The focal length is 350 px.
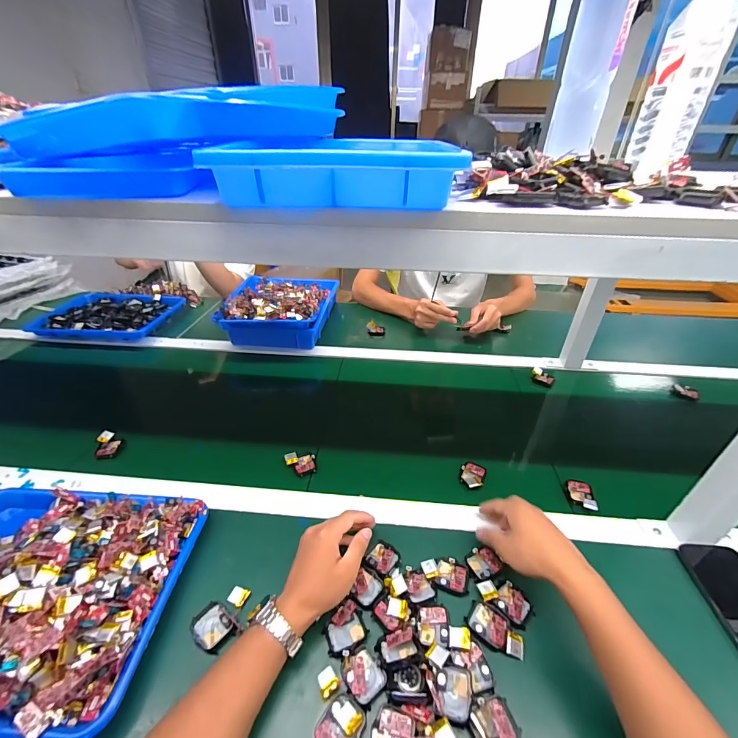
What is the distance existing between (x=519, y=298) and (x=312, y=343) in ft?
2.076

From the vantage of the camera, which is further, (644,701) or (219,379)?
(219,379)

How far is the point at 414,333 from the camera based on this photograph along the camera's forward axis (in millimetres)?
987

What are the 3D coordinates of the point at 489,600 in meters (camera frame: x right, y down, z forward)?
(0.141, 0.272, 0.416)

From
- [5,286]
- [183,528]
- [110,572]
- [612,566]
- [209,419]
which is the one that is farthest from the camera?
[209,419]

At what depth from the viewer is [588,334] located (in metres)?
0.767

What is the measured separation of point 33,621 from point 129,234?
1.350 feet

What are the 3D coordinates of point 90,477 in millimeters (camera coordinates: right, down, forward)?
(-456, 177, 578)

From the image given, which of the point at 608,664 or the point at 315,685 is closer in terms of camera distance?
the point at 608,664

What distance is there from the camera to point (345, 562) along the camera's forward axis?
403 mm

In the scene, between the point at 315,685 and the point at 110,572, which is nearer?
the point at 315,685

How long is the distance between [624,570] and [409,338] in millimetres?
651

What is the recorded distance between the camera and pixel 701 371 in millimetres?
657

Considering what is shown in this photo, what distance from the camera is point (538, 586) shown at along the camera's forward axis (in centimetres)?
42.4

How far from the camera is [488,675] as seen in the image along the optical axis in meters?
0.365

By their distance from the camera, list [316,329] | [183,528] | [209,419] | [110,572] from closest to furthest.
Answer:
[110,572] < [183,528] < [316,329] < [209,419]

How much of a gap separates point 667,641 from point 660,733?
0.771 ft

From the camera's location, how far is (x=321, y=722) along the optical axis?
338 millimetres

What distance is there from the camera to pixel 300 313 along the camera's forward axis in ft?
2.739

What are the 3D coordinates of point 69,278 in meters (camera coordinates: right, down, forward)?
(-0.931, -0.283, 1.101)

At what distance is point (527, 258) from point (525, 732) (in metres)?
0.452

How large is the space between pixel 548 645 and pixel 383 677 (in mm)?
187

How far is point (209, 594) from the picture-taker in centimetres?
44.2
